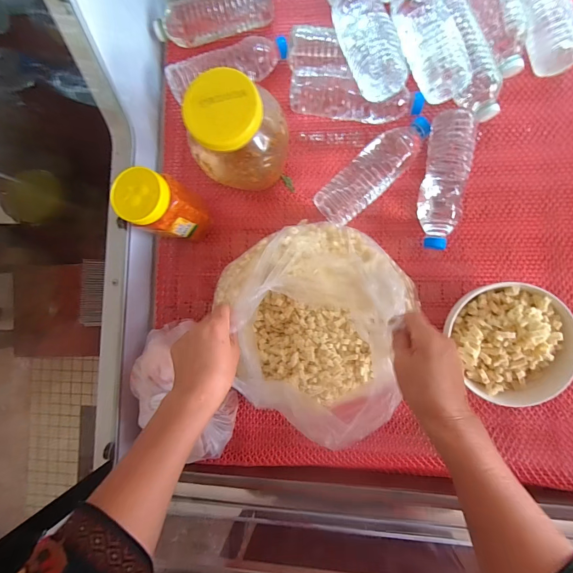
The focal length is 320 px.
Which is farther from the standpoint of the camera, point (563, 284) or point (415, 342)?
point (563, 284)

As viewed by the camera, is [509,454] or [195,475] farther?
[195,475]

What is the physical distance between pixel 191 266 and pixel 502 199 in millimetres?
520

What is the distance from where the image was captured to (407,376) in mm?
328

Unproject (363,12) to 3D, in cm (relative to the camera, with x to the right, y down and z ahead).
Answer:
(10.8, -38.6, 42.9)

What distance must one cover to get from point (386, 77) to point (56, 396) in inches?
54.85

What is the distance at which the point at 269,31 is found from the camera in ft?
1.767

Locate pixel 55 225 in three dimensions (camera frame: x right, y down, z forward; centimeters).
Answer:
(-60.1, -16.0, 84.9)

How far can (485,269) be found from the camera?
18.72 inches

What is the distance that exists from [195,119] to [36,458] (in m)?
1.349

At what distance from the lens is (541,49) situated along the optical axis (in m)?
0.444

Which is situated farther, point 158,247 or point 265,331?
point 158,247

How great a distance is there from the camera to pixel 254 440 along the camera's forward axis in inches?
20.82

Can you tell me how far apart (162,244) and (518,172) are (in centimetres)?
60.1

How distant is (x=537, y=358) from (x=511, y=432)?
14.3cm

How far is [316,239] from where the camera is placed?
1.584 feet

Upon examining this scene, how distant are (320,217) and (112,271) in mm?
345

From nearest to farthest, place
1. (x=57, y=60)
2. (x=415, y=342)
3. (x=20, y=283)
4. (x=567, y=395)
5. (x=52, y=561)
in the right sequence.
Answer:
1. (x=52, y=561)
2. (x=415, y=342)
3. (x=567, y=395)
4. (x=57, y=60)
5. (x=20, y=283)

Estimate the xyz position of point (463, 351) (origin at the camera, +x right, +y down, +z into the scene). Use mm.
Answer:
(241, 87, 423)

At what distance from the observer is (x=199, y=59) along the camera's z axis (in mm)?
502

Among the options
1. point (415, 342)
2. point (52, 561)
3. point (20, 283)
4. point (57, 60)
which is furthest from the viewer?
point (20, 283)

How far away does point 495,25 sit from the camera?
441mm

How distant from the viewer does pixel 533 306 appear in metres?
0.410
